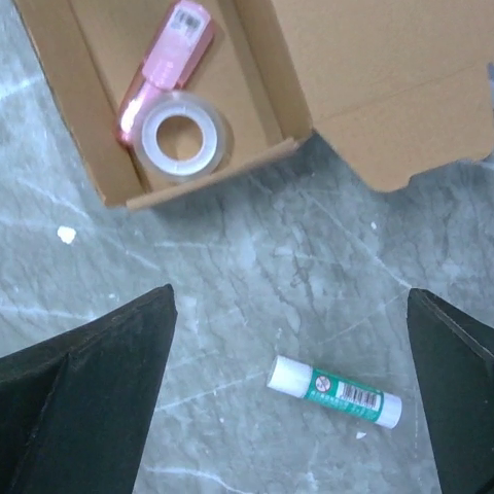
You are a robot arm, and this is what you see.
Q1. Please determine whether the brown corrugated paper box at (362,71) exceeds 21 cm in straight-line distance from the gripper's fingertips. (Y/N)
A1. N

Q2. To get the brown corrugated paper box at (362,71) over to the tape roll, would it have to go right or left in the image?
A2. left

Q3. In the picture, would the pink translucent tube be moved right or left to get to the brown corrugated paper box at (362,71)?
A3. right

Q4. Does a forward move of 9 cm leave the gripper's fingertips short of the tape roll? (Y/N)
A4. Y

